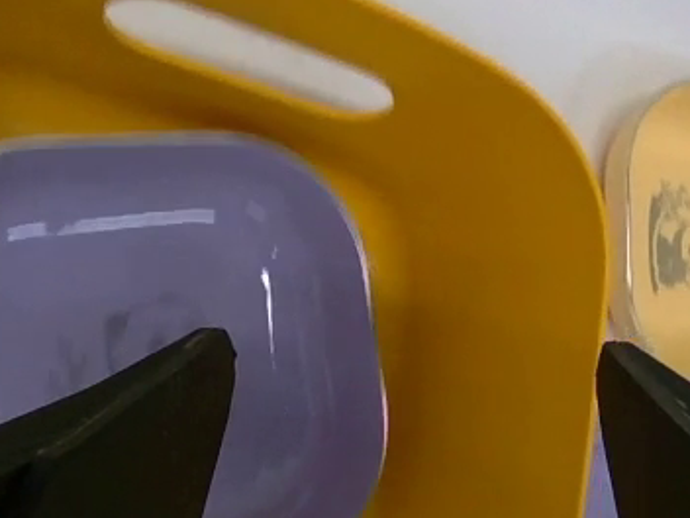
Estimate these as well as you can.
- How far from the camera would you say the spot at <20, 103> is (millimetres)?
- 250 millimetres.
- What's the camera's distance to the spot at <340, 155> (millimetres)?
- 277 millimetres.
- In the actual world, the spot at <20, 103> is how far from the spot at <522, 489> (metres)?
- 0.193 metres.
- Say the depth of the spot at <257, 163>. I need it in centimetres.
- 25.2 centimetres.
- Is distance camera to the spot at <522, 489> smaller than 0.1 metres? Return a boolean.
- False
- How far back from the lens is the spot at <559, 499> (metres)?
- 0.213 metres.
